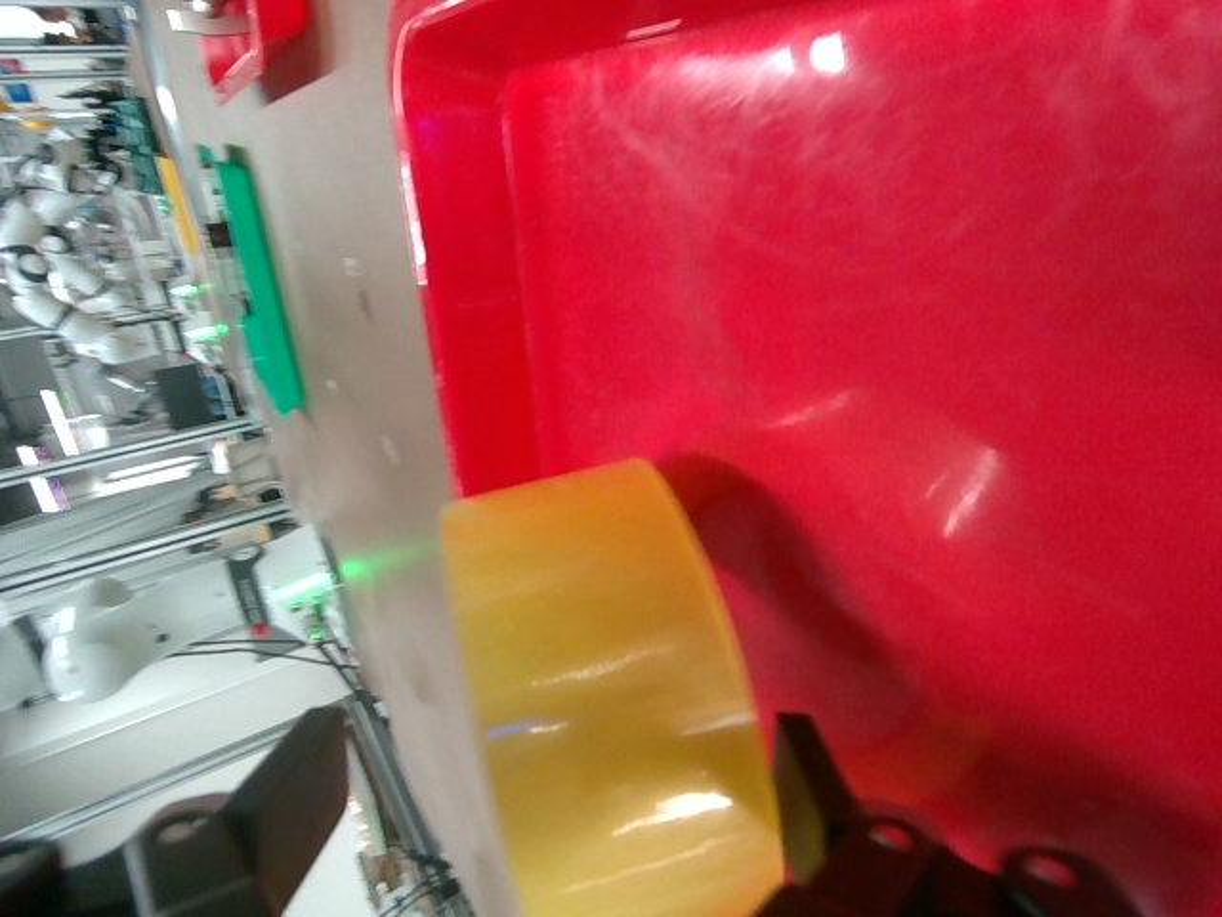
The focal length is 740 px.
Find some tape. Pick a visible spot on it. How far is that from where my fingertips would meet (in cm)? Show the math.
Where the fingertips would meet: at (567, 730), depth ≈ 16.4 cm
Tape: at (602, 709), depth ≈ 12.7 cm
Forward = object depth - fingertip depth = 12.7 - 16.4 = -3.7 cm
Right of the fingertips ≈ 0.8 cm
Down from the fingertips ≈ -1.7 cm
Straight-line distance = √(forward² + right² + down²) = √((-3.7)² + 0.8² + (-1.7)²) = 4.1 cm
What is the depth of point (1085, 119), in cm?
9.0
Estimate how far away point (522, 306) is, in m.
0.253
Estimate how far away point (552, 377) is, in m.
0.251
